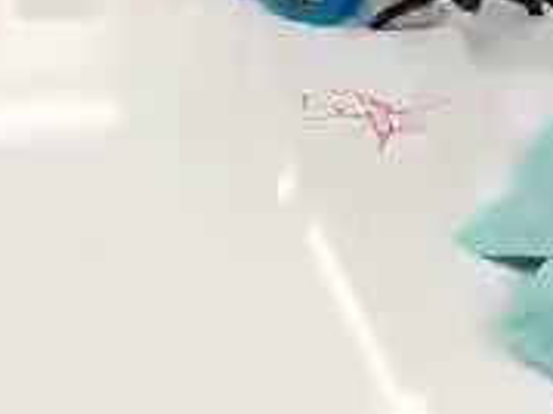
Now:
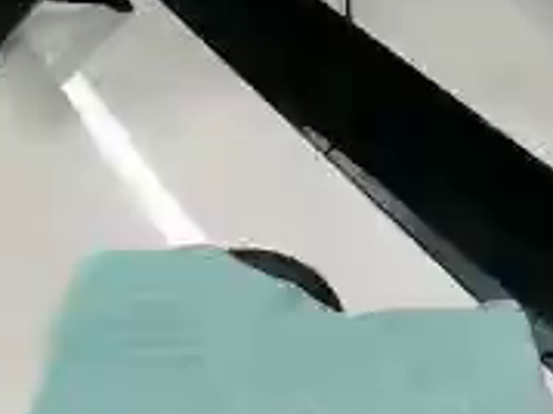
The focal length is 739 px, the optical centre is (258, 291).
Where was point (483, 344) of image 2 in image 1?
out of view
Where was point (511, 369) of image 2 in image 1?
out of view
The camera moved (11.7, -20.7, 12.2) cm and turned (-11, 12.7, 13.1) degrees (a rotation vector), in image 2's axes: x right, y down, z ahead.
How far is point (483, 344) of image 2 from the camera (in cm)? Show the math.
Match in image 1: out of view, so can't triangulate
Depth: about 27.5 cm
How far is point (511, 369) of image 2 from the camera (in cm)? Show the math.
Match in image 1: out of view, so can't triangulate
Depth: about 26.9 cm
